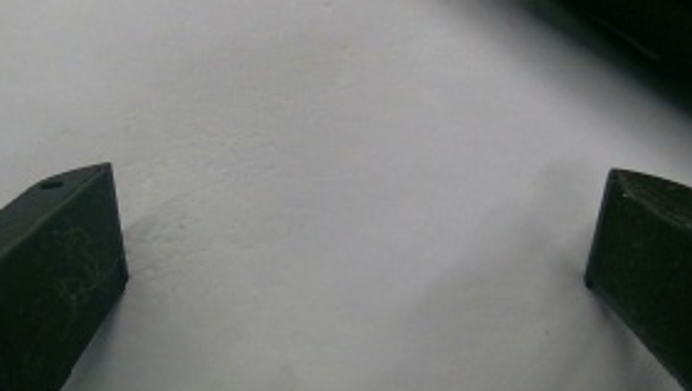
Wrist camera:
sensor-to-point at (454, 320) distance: 97 mm
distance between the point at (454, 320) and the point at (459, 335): 3 mm
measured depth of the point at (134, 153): 107 mm
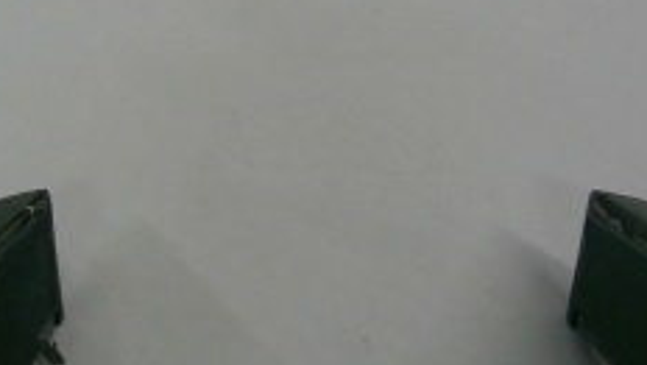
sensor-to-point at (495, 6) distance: 158 mm
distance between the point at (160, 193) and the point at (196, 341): 33 mm
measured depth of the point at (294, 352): 122 mm
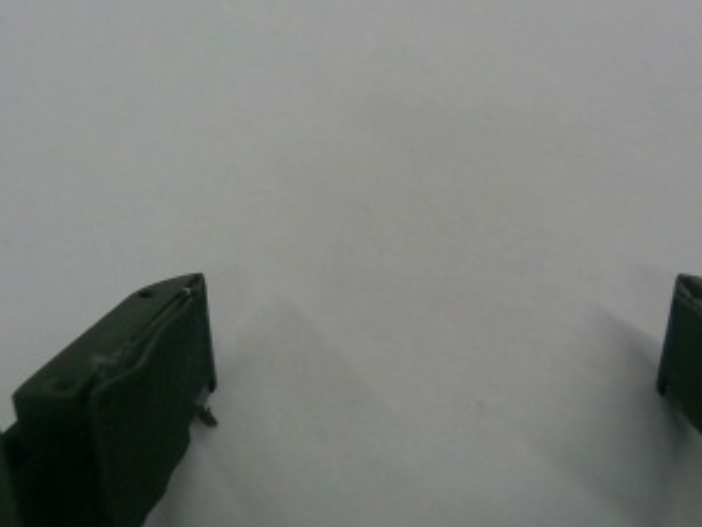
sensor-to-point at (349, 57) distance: 154 mm
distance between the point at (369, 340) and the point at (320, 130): 58 mm
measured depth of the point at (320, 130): 144 mm
